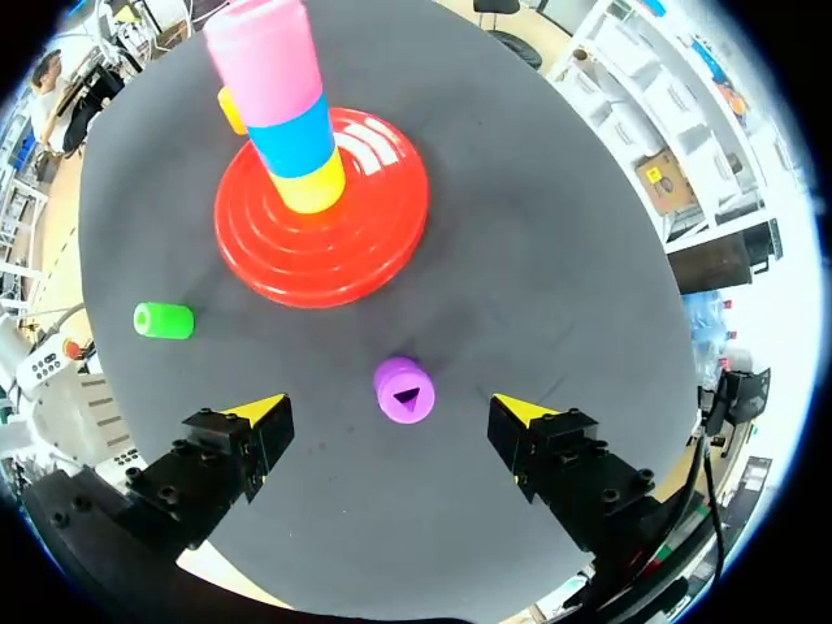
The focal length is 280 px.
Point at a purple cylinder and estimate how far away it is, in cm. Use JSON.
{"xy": [406, 393], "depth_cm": 14.6}
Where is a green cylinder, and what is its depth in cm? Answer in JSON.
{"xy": [169, 321], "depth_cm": 15.2}
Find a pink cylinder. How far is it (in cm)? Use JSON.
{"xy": [276, 85], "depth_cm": 7.0}
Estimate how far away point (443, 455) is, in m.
0.189
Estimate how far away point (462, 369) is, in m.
0.198
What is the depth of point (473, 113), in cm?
22.2
